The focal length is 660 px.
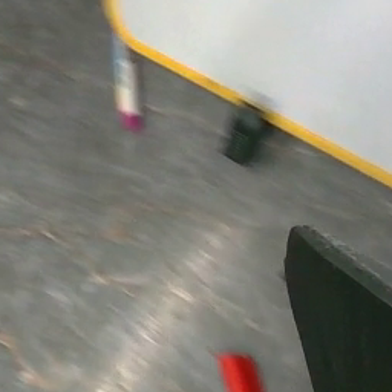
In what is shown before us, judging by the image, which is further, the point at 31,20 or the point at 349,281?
the point at 31,20

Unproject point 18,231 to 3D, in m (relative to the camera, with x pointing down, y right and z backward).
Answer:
(0.021, -0.103, -0.374)

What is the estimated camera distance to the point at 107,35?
1.263ft

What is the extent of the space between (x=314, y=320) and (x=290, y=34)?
7.28 inches

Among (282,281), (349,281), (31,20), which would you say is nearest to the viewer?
(349,281)

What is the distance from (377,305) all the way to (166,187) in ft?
0.825

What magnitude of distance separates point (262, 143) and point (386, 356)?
242 mm

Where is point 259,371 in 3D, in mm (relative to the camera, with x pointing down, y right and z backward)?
(82, 28, -323)

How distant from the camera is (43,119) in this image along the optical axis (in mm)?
386

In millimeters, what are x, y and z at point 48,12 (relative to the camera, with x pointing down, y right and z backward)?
(-115, -93, -401)

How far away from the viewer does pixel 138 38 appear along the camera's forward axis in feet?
1.150

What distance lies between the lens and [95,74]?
1.255 ft

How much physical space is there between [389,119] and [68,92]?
0.185 m

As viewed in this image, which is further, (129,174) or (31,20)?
(31,20)

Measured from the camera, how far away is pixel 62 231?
14.43 inches

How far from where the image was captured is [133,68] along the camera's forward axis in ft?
1.214

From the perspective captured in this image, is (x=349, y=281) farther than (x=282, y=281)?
No

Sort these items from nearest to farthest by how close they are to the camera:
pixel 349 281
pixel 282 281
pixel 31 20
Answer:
pixel 349 281, pixel 282 281, pixel 31 20

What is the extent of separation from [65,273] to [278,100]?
0.147 m

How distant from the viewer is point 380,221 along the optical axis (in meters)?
0.324

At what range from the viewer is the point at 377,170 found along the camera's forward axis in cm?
30.4

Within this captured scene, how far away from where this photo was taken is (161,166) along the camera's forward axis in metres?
0.359

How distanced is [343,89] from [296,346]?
120 millimetres
